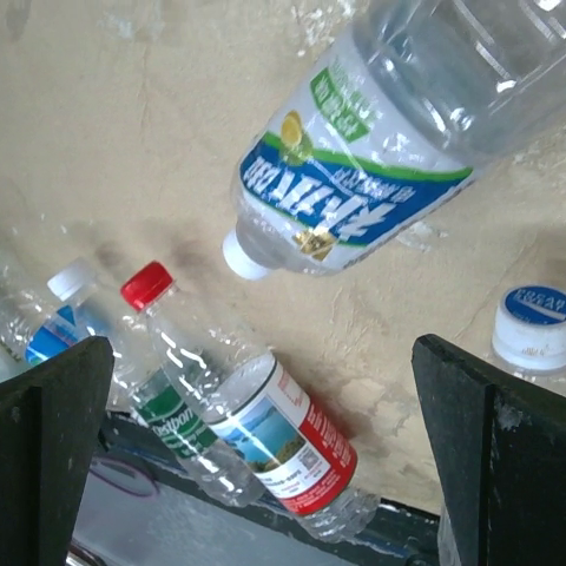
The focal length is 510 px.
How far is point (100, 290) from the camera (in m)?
0.371
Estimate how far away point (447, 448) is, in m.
0.123
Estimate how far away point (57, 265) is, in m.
0.432
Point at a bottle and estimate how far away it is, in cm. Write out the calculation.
Position in the image: (230, 380)
Edge pixels: (135, 276), (365, 525)
Size in pixels = sqrt((365 - 135)^2 + (525 - 276)^2) = 339 px
Real size ≈ 22.1 cm
Depth = focal length * real size / size in pixels = 510 * 22.1 / 339 = 33.2 cm
